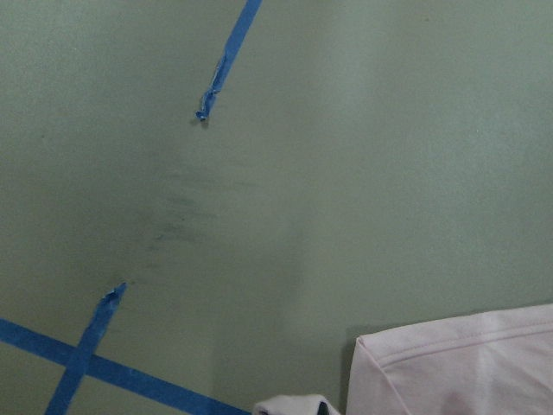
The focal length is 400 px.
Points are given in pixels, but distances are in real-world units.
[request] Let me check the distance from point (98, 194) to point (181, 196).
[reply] roughly 4.7 cm
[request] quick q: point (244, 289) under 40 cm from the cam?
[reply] Yes
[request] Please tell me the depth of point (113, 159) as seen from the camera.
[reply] Roughly 23.8 cm from the viewpoint.
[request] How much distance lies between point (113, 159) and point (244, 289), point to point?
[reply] Roughly 10.9 cm in a straight line.
